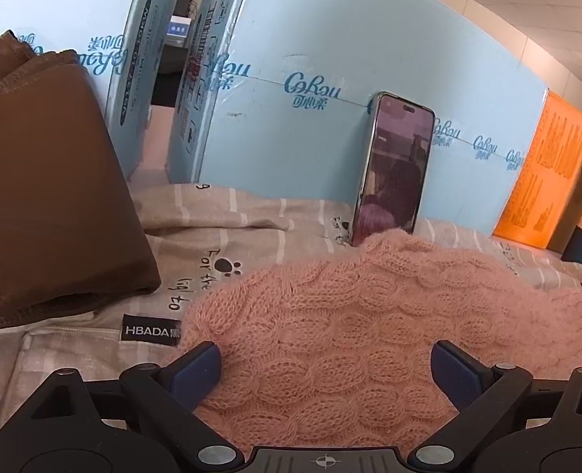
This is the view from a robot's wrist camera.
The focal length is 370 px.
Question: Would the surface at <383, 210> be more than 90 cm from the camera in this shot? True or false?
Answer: False.

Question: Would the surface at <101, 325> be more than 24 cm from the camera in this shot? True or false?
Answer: False.

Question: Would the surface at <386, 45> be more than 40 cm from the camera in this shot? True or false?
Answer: False.

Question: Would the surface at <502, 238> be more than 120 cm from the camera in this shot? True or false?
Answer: False.

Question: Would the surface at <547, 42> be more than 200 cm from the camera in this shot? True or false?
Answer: True.

